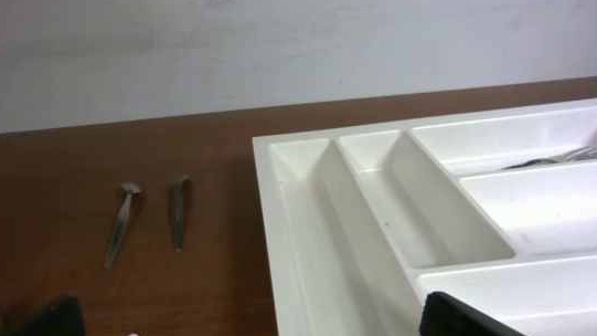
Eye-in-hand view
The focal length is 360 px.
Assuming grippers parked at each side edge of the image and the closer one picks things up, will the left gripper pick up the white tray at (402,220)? no
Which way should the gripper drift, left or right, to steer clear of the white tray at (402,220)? left
